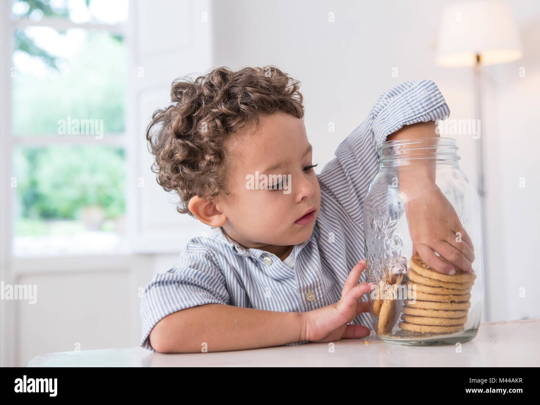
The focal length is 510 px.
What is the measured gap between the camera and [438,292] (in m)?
0.52

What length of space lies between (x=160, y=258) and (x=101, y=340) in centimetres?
53

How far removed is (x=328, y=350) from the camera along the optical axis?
0.57 metres

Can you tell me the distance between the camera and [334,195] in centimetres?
88

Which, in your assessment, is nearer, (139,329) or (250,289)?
(250,289)

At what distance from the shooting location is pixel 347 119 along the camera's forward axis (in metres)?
2.52

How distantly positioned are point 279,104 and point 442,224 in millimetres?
331

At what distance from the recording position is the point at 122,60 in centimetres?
271

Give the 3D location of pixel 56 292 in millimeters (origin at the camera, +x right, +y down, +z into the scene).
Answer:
(-1047, 440, 2491)

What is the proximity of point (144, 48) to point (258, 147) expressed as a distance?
186 centimetres

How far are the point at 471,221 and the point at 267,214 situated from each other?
0.89ft

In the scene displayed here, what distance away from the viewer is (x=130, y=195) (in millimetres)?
2484

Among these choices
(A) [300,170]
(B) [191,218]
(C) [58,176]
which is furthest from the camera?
(C) [58,176]

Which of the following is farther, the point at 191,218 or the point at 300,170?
the point at 191,218

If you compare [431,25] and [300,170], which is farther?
[431,25]

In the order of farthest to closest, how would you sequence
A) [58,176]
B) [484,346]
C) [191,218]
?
[58,176]
[191,218]
[484,346]

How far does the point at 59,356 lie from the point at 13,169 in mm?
2215

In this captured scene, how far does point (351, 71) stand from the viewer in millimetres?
2532

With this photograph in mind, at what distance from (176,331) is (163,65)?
191cm

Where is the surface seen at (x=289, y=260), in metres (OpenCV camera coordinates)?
(0.03, 0.09, 0.78)

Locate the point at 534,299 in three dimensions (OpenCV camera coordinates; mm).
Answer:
(1243, 457, 2398)

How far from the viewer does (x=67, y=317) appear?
2.50m

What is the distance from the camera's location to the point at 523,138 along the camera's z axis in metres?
2.45
